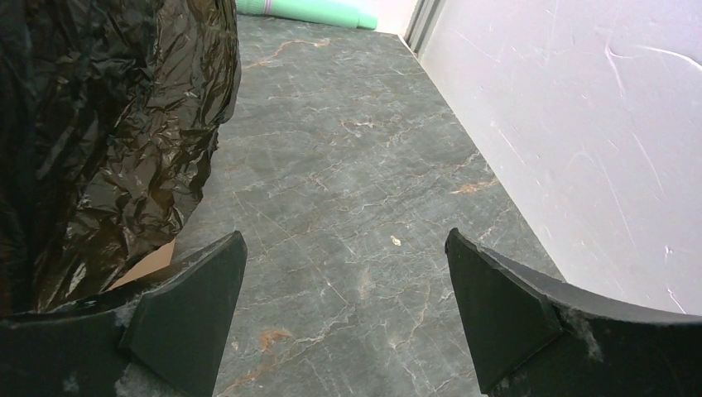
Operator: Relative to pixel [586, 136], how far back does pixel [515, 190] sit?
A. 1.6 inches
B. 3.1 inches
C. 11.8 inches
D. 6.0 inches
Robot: B. 3.1 inches
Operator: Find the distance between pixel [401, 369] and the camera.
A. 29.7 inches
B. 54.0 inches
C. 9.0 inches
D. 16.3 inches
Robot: C. 9.0 inches
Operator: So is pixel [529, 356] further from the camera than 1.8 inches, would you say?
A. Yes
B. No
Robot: A. Yes
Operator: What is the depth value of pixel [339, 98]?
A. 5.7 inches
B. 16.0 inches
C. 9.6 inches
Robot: B. 16.0 inches
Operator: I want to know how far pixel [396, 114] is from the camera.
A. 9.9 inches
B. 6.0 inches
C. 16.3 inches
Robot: C. 16.3 inches
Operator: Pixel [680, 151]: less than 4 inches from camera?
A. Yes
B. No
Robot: B. No
